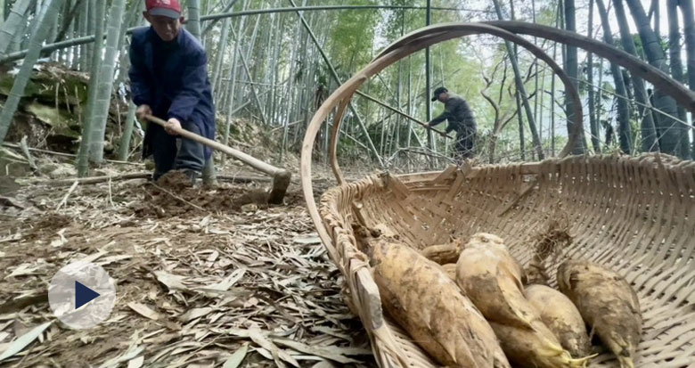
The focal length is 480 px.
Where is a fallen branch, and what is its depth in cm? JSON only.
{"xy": [136, 177], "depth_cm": 280.3}
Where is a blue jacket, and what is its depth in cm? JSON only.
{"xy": [171, 81], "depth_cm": 263.4}
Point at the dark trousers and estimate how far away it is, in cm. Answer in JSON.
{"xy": [176, 151], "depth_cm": 281.8}
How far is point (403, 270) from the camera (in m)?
1.084
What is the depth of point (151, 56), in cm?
255.9
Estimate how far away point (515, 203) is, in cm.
177.5
